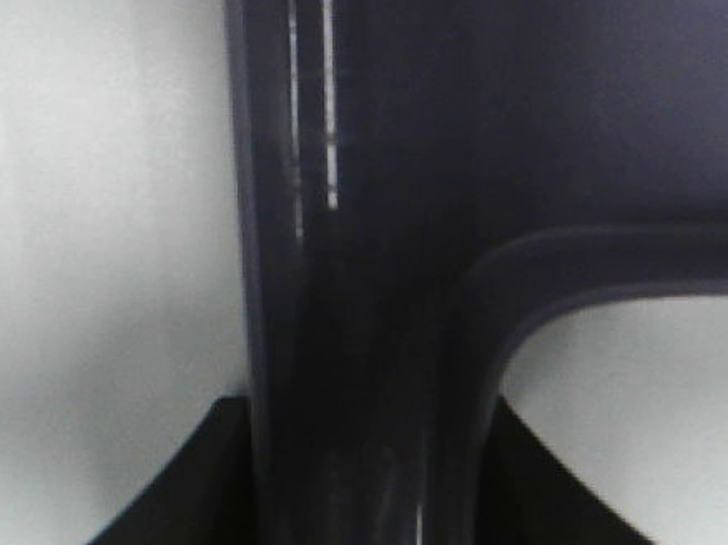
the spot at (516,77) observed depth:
0.110 m
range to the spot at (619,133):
0.112 m
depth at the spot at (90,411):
0.119 m
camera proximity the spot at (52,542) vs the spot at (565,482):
The spot at (565,482)
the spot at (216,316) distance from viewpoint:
0.116 m
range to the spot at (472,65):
0.109 m
